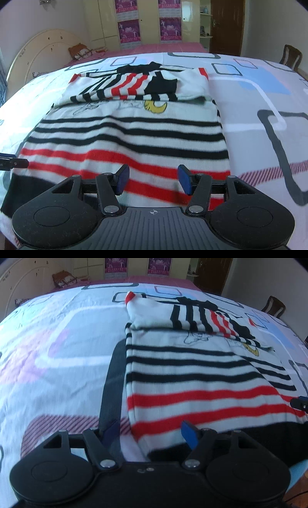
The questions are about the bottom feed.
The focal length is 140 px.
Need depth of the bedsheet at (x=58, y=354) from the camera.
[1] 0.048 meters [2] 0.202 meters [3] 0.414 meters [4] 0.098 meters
2
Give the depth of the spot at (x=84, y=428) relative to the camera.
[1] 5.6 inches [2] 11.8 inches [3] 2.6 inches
1
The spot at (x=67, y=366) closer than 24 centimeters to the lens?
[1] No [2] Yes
2
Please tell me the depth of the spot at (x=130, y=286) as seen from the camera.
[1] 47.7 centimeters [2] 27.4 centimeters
1
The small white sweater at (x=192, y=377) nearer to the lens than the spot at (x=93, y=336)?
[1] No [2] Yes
2
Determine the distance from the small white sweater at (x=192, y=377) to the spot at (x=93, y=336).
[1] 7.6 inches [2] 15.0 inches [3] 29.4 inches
1
